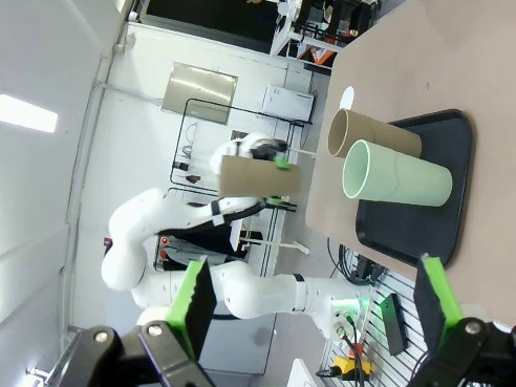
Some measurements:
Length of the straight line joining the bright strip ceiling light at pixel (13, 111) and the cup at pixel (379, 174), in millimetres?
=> 2699 millimetres.
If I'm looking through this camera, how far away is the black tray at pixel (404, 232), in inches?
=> 26.2 inches.
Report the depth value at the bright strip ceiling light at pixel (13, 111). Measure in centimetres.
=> 215.7 centimetres.
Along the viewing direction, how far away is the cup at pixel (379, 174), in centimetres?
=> 51.0 centimetres.
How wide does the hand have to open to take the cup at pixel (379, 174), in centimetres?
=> 7.0 centimetres.
